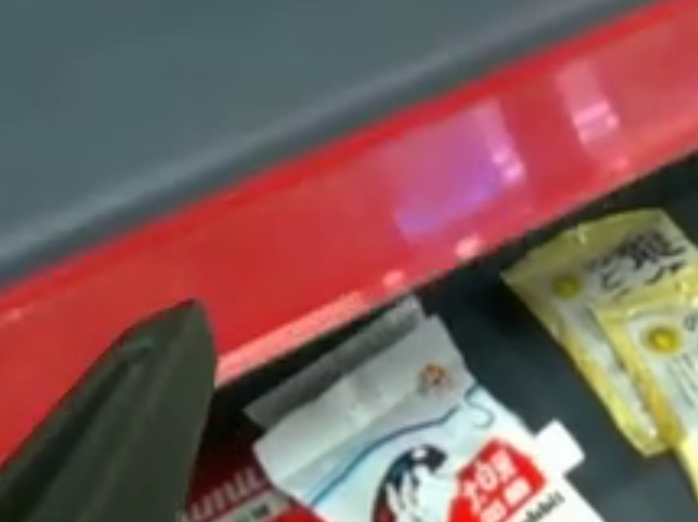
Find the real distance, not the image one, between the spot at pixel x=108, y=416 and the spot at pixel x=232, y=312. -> Going straight from the spot at pixel x=108, y=416 to the spot at pixel x=232, y=312 covers 5.7 inches.
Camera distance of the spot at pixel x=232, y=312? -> In this image, the depth of the spot at pixel x=232, y=312 is roughly 10.0 inches.
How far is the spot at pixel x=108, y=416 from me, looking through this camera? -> The spot at pixel x=108, y=416 is at a depth of 4.3 inches.
